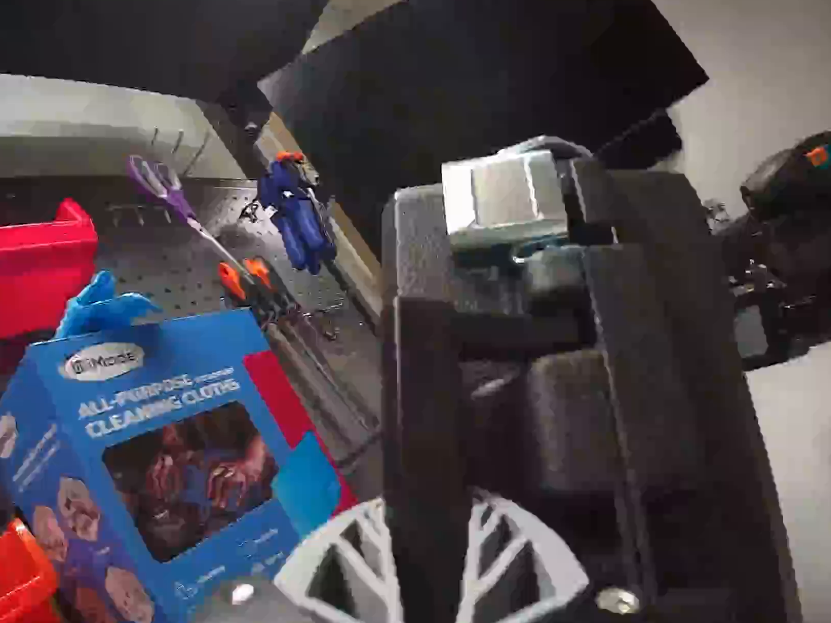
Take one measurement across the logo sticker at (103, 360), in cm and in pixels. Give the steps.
Actual size: about 5.1 cm
Edge pixels: (60, 368), (143, 354)
Apparent size = sqrt((143 - 60)^2 + (368 - 354)^2) = 84 px
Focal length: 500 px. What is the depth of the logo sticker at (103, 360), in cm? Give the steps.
Distance = focal length * actual size / apparent size = 500 * 5.1 / 84 = 30.4 cm
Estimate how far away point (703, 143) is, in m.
2.095
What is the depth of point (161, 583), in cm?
25.8
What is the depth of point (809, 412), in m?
0.463
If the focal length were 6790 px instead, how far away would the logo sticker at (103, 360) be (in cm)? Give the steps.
Distance = focal length * actual size / apparent size = 6790 * 5.1 / 84 = 412.2 cm
